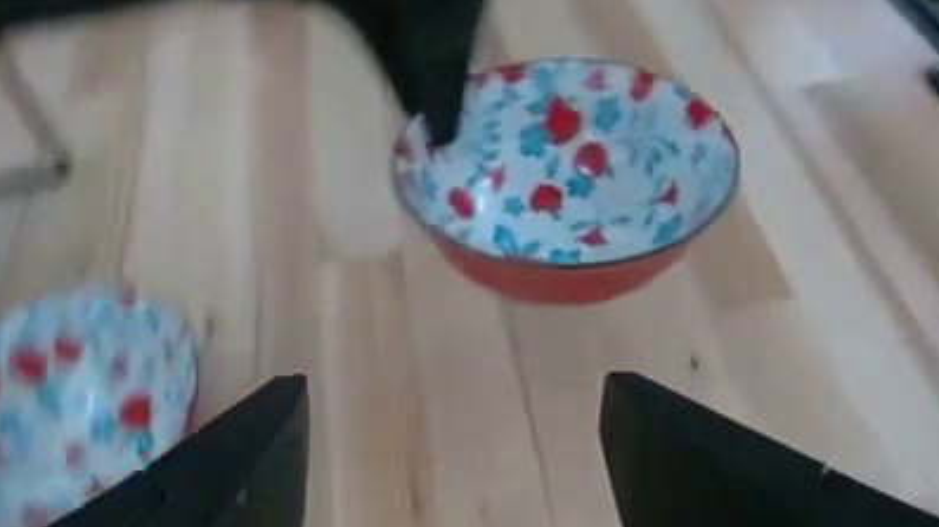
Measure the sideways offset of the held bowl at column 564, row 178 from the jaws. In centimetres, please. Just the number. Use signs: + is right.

5.9

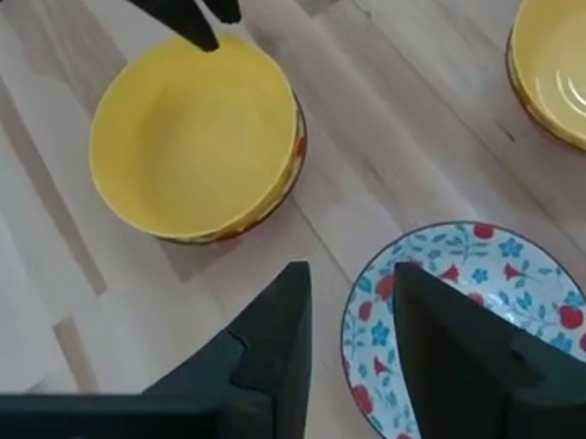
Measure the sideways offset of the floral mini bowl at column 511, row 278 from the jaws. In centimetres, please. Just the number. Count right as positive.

10.2

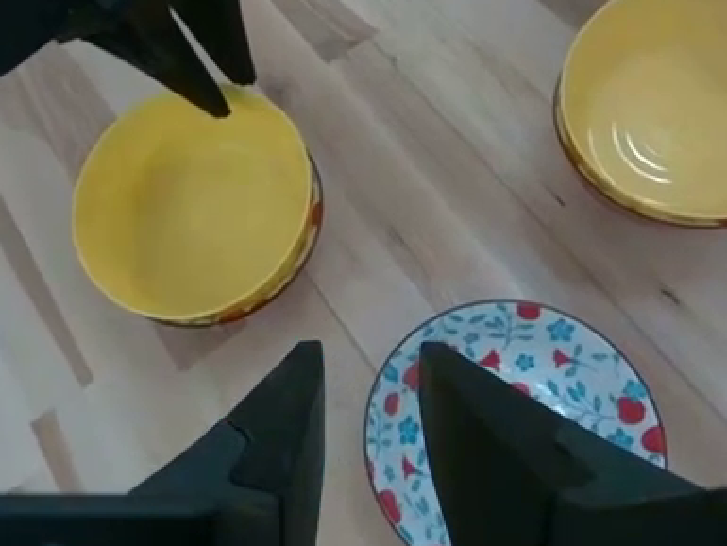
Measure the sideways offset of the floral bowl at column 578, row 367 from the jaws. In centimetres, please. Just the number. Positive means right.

11.0

